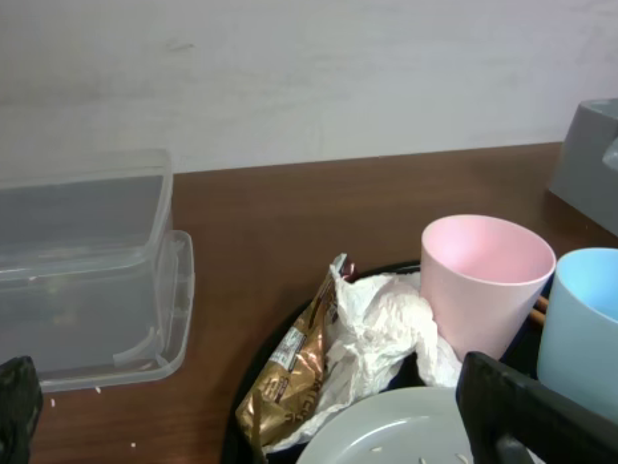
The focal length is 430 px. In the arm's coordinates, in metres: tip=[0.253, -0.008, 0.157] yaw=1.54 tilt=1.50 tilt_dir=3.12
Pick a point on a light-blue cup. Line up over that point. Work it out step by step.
Light-blue cup: pixel (606, 359)
Going straight down, the gripper lands: below the image
Gap right in the image ≈ 0.188 m
Gap up in the image ≈ 0.101 m
Image right, in the arm's axes = (cos(yaw), sin(yaw)) = (cos(1.54), sin(1.54)) = (0.031, 1.000)
Image up, in the arm's axes = (-sin(yaw), cos(yaw)) = (-1.000, 0.031)
Move = gap right × image right + gap up × image up = 0.188 × (0.031, 1.000) + 0.101 × (-1.000, 0.031) = (-0.095, 0.191) m
Target = tip + move = (0.253, -0.008) + (-0.095, 0.191) = (0.158, 0.183) m
Distance to move = √((-0.095)² + 0.191²) = 0.213 m
Lined up before the move (within 0.02 m)? 0.213 ≥ 0.02, so no
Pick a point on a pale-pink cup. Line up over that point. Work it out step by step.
Pale-pink cup: pixel (488, 262)
Going straight down, the gripper lands: below the image
Gap right in the image ≈ 0.163 m
Gap up in the image ≈ 0.189 m
Image right, in the arm's axes = (cos(yaw), sin(yaw)) = (cos(1.54), sin(1.54)) = (0.031, 1.000)
Image up, in the arm's axes = (-sin(yaw), cos(yaw)) = (-1.000, 0.031)
Move = gap right × image right + gap up × image up = 0.163 × (0.031, 1.000) + 0.189 × (-1.000, 0.031) = (-0.184, 0.169) m
Target = tip + move = (0.253, -0.008) + (-0.184, 0.169) = (0.069, 0.161) m
Distance to move = √((-0.184)² + 0.169²) = 0.250 m
Lined up before the move (within 0.02 m)? 0.250 ≥ 0.02, so no
